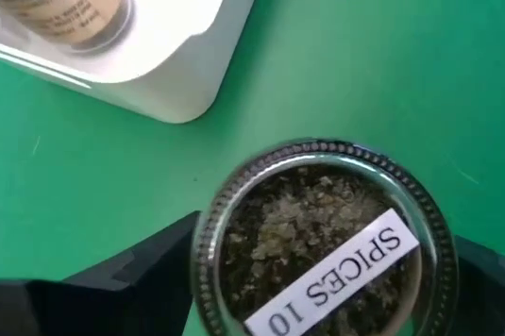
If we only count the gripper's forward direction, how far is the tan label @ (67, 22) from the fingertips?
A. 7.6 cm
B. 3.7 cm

A

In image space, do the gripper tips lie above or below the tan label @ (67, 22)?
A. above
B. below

B

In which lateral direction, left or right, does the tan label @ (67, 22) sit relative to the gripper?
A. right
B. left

B

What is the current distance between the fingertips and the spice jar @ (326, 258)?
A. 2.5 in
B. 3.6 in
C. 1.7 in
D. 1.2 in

C

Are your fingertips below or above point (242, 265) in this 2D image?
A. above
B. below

A

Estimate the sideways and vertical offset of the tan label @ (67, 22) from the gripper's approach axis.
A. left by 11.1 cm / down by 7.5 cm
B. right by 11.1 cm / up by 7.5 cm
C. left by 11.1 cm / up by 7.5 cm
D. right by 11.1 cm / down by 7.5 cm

C

